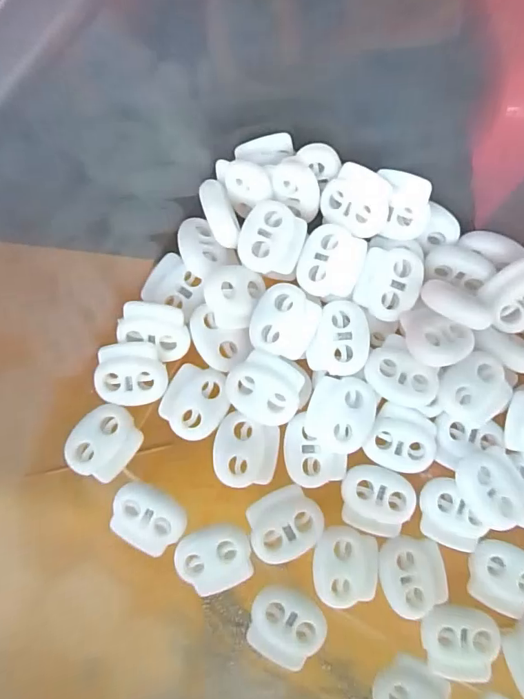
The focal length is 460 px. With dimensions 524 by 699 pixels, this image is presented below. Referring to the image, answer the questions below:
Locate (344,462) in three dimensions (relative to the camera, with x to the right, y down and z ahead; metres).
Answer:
(0.025, 0.034, 0.139)

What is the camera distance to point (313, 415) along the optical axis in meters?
0.135

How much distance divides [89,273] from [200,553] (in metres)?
0.145

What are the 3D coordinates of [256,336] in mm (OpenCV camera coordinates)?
(-2, -4, 138)

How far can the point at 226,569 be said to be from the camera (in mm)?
131

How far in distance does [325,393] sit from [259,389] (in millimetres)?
19

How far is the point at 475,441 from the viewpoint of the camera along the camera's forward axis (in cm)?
13.9

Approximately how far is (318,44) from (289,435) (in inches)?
4.40

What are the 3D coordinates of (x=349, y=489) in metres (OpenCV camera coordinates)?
(0.026, 0.041, 0.136)

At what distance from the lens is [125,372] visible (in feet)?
0.455

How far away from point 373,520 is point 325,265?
77mm

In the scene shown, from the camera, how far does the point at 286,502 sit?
0.445 ft

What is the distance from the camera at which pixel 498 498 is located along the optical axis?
0.130m

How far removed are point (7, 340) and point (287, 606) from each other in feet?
0.529

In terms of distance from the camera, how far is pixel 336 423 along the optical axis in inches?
5.22

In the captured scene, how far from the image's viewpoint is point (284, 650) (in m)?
0.129

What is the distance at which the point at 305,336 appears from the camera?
0.136 metres

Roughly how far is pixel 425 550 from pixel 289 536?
4.0 centimetres
